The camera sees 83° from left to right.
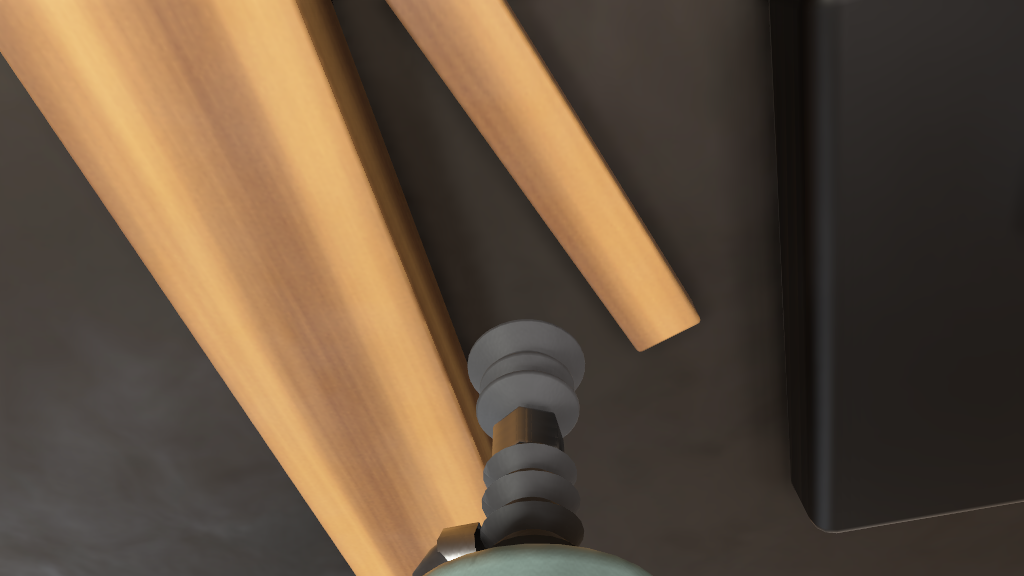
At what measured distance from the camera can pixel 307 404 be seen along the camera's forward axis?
0.244 meters

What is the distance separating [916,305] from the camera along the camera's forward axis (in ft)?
0.696

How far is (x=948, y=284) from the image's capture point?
20.7 cm

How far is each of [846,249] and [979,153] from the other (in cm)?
4.6

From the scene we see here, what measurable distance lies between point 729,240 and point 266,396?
8.01 inches

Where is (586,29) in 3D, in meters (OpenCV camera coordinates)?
(0.025, -0.088, 0.199)

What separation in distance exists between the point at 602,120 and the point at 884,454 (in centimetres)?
19.1

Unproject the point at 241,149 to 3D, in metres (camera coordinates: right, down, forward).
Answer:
(-0.086, -0.044, 0.185)

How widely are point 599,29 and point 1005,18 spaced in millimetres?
114

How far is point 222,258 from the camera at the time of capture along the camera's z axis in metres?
0.206

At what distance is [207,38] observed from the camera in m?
0.167

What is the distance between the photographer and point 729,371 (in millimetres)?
281

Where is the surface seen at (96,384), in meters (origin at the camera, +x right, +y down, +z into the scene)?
(-0.203, 0.047, 0.283)

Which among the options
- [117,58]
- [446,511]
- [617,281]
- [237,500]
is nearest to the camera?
[117,58]

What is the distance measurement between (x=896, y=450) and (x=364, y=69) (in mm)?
269

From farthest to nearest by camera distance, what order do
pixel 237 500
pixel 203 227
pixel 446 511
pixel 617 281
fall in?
1. pixel 237 500
2. pixel 446 511
3. pixel 617 281
4. pixel 203 227

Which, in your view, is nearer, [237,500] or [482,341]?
[482,341]

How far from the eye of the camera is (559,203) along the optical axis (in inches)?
8.41

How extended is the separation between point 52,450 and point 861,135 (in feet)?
1.301

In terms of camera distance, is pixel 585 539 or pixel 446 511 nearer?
pixel 446 511

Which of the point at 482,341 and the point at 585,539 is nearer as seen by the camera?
the point at 482,341

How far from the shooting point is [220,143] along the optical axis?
184 millimetres

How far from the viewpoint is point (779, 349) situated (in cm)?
27.4
